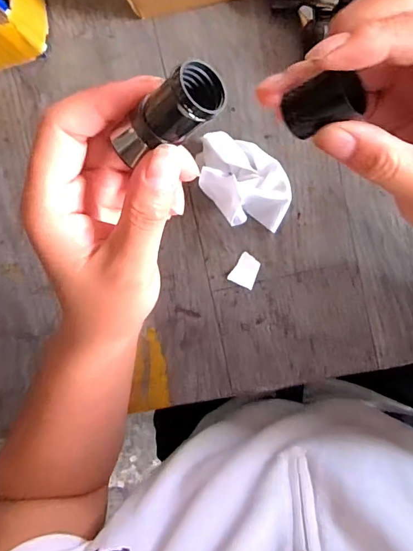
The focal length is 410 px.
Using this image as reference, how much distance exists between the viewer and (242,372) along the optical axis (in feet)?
1.171

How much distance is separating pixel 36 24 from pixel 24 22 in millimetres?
18

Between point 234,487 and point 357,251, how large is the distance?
8.03 inches

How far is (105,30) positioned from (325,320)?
12.05 inches

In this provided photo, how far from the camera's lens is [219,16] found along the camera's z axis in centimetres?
32.4

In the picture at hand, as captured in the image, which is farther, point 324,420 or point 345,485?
point 324,420

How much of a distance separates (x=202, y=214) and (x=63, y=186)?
0.180 metres

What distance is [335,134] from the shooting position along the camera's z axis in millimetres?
157

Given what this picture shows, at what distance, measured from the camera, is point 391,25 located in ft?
0.440

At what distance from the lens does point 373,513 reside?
24.2cm

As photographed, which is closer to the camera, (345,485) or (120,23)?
(345,485)

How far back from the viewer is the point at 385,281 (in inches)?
13.24

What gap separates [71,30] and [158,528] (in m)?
0.383

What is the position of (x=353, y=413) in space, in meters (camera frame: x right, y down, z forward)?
(0.140, 0.130, 0.385)

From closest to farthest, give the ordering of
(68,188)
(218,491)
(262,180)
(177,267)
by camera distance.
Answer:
(68,188) → (218,491) → (262,180) → (177,267)

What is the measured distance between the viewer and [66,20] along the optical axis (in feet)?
1.091

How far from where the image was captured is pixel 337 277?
340 mm

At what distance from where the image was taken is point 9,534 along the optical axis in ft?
1.022

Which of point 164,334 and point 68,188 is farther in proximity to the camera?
point 164,334

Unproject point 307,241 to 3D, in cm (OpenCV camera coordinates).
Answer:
(8.6, -2.9, 33.9)

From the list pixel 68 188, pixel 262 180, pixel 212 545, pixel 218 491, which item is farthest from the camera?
pixel 262 180

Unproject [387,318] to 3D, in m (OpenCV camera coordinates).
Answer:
(0.155, 0.036, 0.339)
